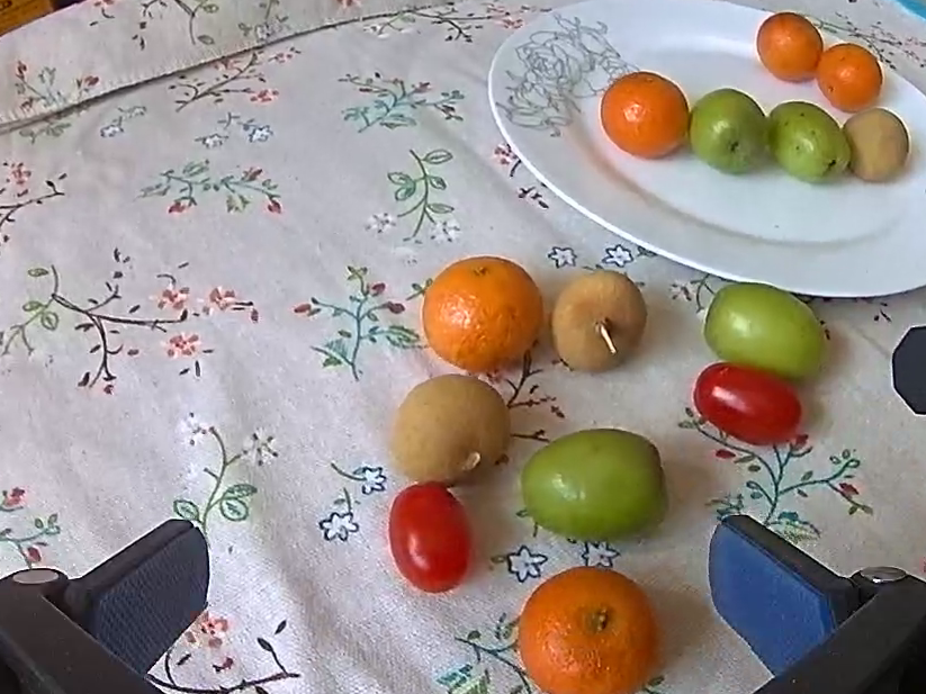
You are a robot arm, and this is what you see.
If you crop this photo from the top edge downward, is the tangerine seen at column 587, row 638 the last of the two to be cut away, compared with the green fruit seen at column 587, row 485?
yes

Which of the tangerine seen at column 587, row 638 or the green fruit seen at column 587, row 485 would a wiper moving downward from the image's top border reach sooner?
the green fruit

